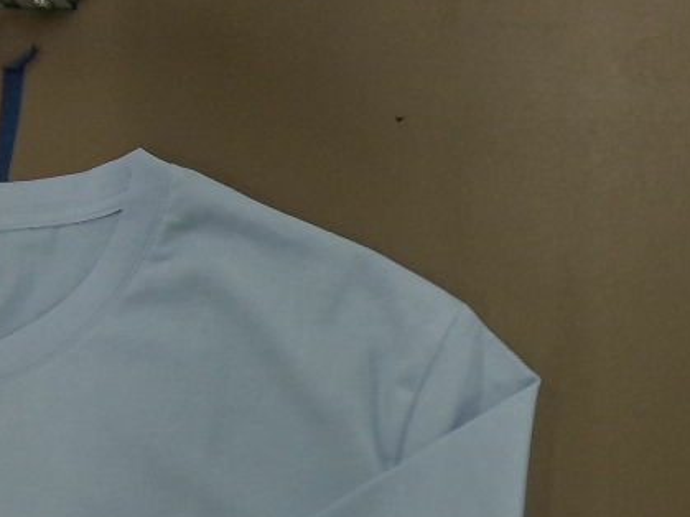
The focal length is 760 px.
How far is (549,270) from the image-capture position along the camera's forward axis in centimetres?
32.8

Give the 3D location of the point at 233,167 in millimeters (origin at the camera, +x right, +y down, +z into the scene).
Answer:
(-51, -42, 359)

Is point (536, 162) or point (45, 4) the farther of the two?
point (45, 4)

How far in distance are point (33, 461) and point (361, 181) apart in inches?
7.40

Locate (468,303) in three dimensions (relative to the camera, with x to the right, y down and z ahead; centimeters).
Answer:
(5.4, 2.0, 33.0)

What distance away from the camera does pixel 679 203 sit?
0.328 meters

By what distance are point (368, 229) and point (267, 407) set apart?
9.0 cm

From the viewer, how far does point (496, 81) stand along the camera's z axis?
35.3 cm

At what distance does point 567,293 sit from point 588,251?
0.071 feet

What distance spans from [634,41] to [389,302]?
0.167 m

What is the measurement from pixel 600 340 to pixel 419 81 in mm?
145

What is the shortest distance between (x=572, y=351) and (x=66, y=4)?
0.288 m

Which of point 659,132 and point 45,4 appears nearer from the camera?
point 659,132

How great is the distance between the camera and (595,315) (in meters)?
0.321

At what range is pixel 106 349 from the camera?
345 mm

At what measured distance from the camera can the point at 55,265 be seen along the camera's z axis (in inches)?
14.09

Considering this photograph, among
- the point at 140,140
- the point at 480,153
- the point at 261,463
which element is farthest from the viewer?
the point at 140,140

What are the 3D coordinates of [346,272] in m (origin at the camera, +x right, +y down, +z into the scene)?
(0.001, 0.006, 0.340)

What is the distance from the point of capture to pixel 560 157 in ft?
1.117

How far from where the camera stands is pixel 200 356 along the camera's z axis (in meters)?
0.339

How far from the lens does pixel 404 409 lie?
0.322 meters

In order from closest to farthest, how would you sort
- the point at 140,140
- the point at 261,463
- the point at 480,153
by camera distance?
the point at 261,463
the point at 480,153
the point at 140,140
